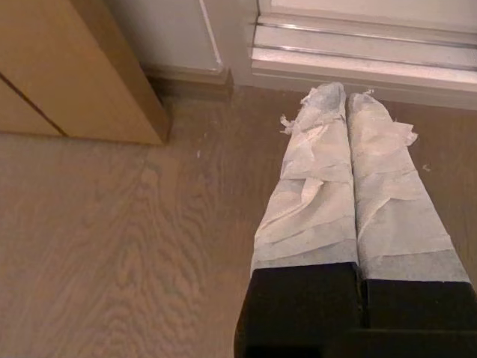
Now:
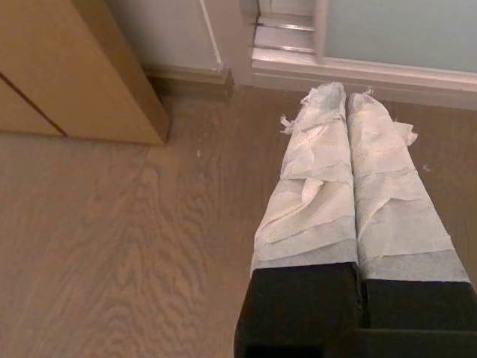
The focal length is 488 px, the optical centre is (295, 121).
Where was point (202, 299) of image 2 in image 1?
[202, 299]
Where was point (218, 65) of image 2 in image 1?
[217, 65]
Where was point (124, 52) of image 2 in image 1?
[124, 53]
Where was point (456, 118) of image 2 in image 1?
[456, 118]
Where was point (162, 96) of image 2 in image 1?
[162, 97]
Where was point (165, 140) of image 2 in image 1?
[165, 140]
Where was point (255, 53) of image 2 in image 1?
[255, 53]
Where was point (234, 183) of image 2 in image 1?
[234, 183]
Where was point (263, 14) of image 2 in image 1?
[262, 14]
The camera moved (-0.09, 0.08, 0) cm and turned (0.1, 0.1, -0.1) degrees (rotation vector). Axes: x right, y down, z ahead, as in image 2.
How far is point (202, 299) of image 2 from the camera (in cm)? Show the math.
Match in image 1: (202, 299)
Lens distortion: small
With the camera's turn undone = (202, 299) rotated by (-0.1, -0.1, 0.1) degrees = (201, 300)
Parallax in x = 201 − 202 = -1 px, too small to triangulate
Depth ≈ 66.8 cm
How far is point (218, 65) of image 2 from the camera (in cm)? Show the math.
Match in image 1: (217, 65)
Lens distortion: small
With the camera's turn undone = (217, 65) rotated by (-0.1, -0.1, 0.1) degrees = (216, 66)
Parallax in x = 216 − 218 = -2 px, too small to triangulate
Depth ≈ 74.4 cm
